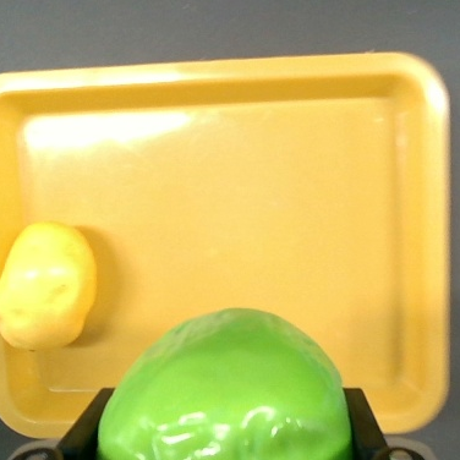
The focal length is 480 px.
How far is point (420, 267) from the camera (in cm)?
32.9
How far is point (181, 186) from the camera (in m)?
0.346
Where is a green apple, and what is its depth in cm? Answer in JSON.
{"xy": [223, 422], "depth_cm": 11.0}
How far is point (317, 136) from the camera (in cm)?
34.1
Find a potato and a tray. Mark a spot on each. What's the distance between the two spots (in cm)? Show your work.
Potato: pixel (44, 284), depth ≈ 29.5 cm
Tray: pixel (251, 207), depth ≈ 34.7 cm
Offset across the image ≈ 13.9 cm
Depth offset = 34.7 - 29.5 = 5.2 cm
Straight-line distance = √(offset across the image² + depth offset²) = √(13.9² + 5.2²) = 14.8 cm
